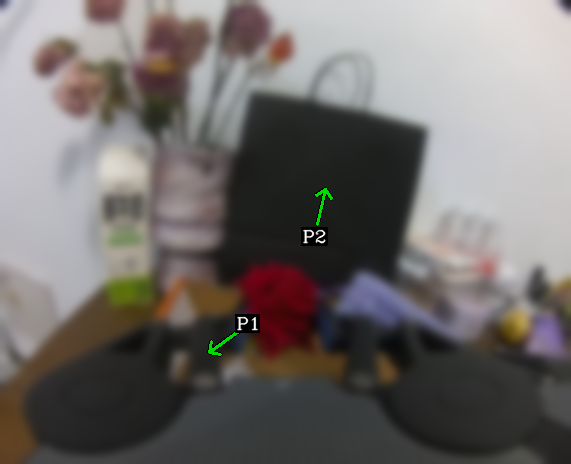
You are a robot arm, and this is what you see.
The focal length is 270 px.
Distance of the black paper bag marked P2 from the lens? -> around 0.345 m
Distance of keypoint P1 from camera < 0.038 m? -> nope
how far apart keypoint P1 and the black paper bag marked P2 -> around 0.299 m
